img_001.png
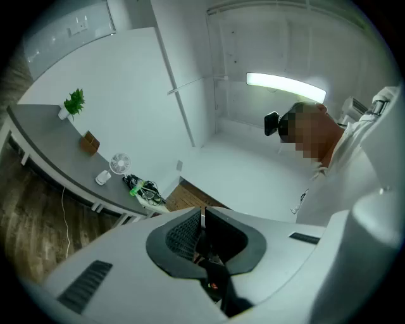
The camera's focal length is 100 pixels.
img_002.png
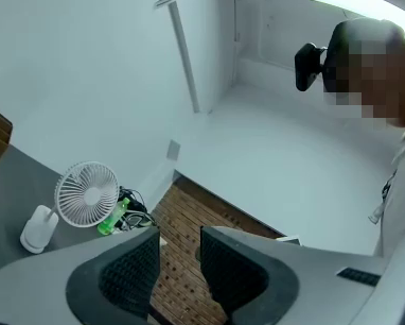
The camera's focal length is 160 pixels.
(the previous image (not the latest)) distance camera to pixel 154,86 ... 1.03 meters
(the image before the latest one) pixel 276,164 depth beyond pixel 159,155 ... 0.28 meters
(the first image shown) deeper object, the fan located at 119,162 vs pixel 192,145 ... Pixel 192,145
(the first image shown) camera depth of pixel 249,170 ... 1.92 meters
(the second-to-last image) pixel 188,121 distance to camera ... 1.77 meters
